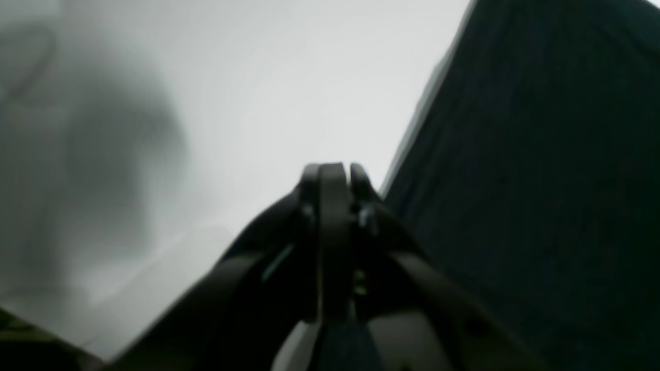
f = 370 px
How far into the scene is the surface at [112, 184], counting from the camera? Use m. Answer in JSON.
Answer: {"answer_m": 0.208}
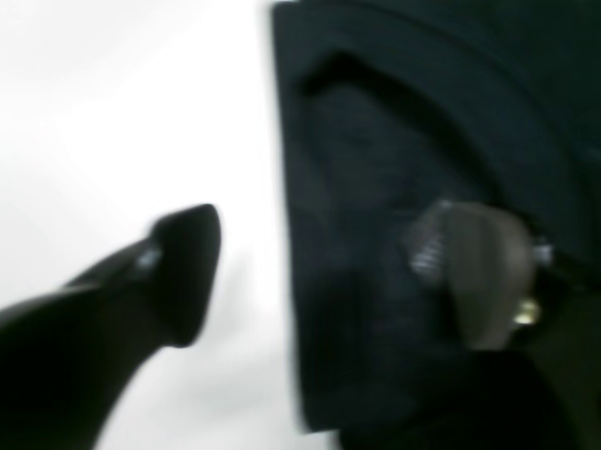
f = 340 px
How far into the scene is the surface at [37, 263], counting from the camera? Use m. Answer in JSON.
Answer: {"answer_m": 0.234}
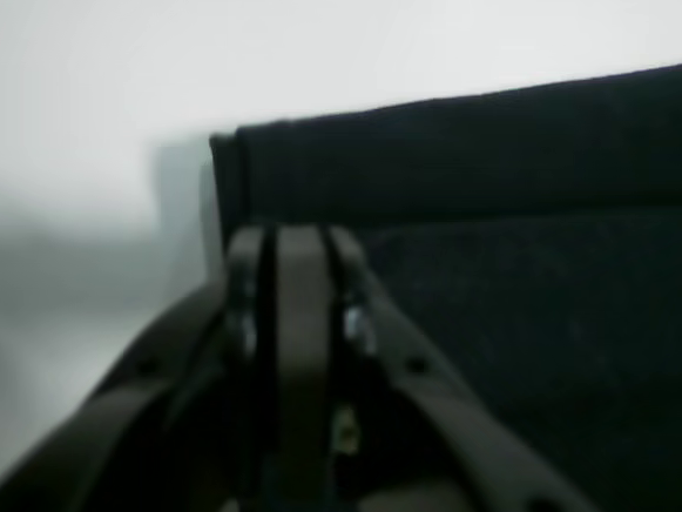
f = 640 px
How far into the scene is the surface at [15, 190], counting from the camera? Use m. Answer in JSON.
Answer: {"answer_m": 0.223}
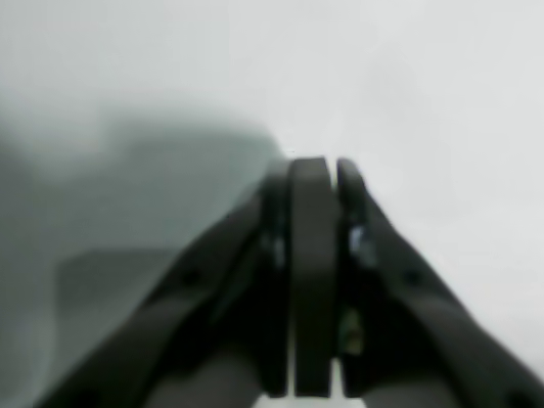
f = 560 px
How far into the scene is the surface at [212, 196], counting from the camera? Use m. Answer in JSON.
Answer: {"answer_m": 0.140}
